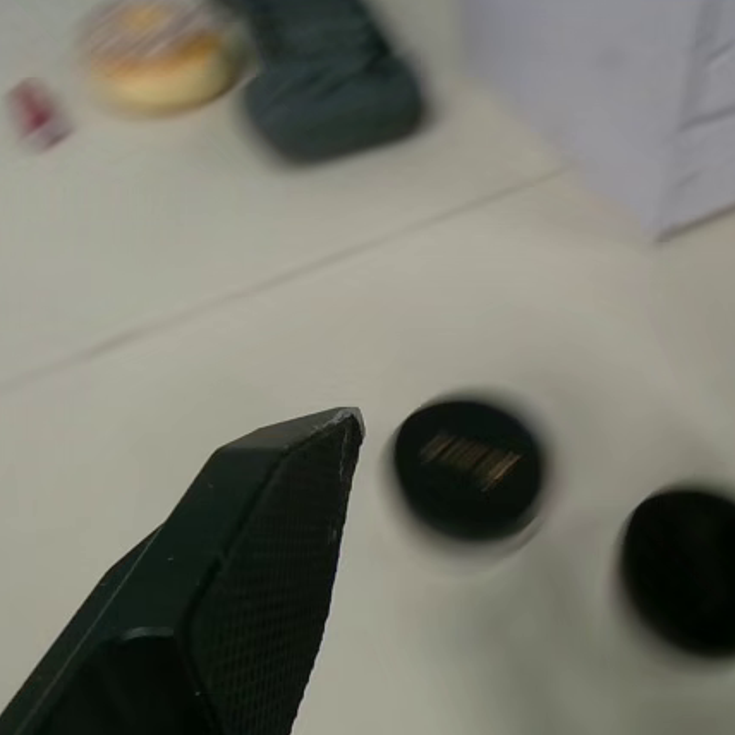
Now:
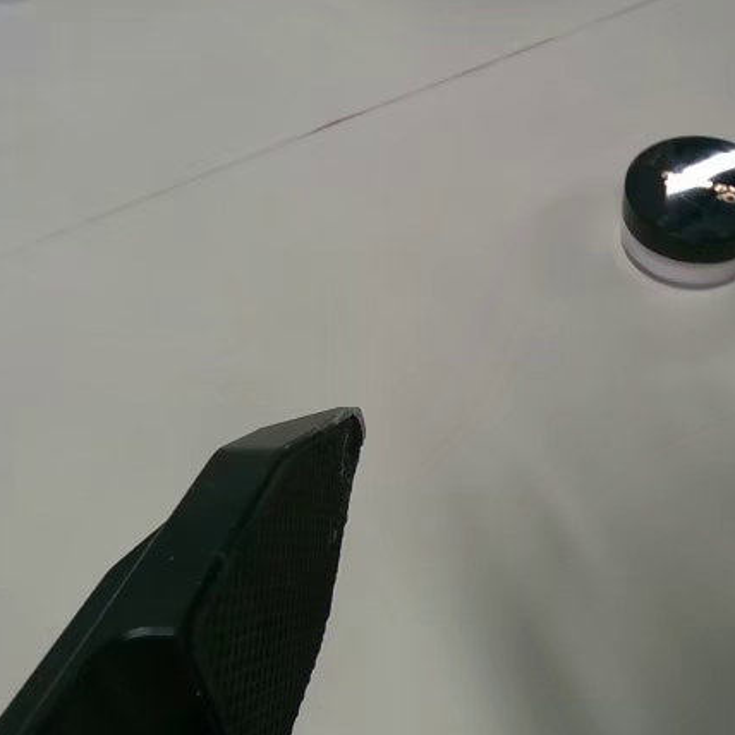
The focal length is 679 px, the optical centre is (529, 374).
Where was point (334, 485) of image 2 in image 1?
on the gripper
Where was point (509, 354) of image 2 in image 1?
hidden
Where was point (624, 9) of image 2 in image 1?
[458, 208]
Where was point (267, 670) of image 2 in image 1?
on the gripper
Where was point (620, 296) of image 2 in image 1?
[394, 572]
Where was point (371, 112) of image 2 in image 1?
[173, 322]
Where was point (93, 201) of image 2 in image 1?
out of view
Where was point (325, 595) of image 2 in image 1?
on the gripper
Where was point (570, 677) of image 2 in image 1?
out of view
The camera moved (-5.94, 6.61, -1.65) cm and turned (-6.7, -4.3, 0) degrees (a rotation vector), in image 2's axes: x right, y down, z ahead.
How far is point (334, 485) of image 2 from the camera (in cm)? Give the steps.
Same point in image 1: it moves with the camera, so can't triangulate
Depth ≈ 8.9 cm
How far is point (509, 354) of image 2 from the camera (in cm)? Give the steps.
Same point in image 1: hidden, so can't triangulate
Depth ≈ 23.0 cm
